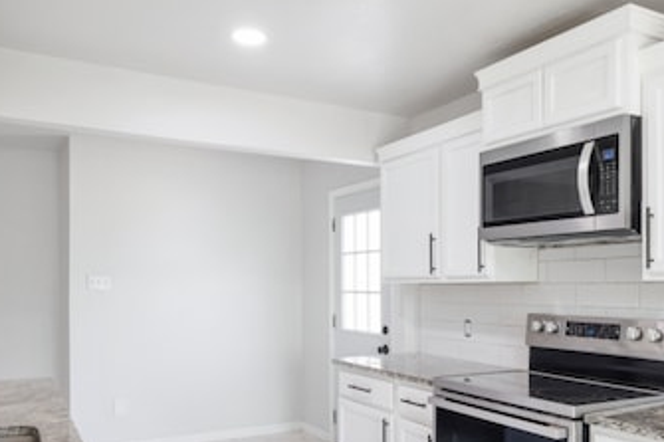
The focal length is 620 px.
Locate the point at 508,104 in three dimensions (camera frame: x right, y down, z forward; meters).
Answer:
(0.79, -0.51, 2.78)

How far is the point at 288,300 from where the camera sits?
5.48m

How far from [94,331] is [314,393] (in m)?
1.85

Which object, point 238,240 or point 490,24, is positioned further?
point 238,240

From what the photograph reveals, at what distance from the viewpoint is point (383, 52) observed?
10.0 feet

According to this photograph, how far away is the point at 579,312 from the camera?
282 cm

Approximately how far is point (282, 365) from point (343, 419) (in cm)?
201

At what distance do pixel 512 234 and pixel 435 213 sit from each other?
0.67 m

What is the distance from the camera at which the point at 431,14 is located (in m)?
2.67

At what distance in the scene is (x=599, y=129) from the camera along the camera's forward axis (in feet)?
7.68

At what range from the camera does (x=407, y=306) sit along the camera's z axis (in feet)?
13.1

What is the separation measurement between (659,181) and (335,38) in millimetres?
1514

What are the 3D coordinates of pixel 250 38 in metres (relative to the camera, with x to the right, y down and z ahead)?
(-0.36, -0.82, 2.91)

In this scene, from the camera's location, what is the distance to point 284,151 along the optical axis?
3.79 metres

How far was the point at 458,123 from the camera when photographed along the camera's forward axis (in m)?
3.17

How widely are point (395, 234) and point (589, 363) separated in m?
1.36

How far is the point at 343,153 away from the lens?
3.94 meters

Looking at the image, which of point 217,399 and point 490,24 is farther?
point 217,399

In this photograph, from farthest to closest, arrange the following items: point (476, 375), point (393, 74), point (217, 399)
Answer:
point (217, 399) > point (393, 74) > point (476, 375)

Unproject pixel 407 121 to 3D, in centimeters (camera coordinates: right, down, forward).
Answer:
(50, -64, 416)

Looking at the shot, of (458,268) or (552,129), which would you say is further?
(458,268)

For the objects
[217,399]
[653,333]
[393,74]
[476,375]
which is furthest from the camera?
[217,399]

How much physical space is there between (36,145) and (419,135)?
125 inches
